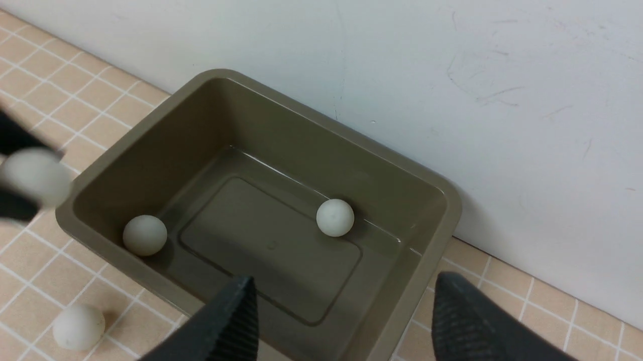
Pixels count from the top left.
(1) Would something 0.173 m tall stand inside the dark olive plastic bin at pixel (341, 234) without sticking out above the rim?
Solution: No
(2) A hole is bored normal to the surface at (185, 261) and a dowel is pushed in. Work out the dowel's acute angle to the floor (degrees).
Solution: 90
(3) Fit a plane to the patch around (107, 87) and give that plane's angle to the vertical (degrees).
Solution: 90
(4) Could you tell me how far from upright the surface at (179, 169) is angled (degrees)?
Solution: 11
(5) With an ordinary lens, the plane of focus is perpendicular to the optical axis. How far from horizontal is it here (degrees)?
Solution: 36
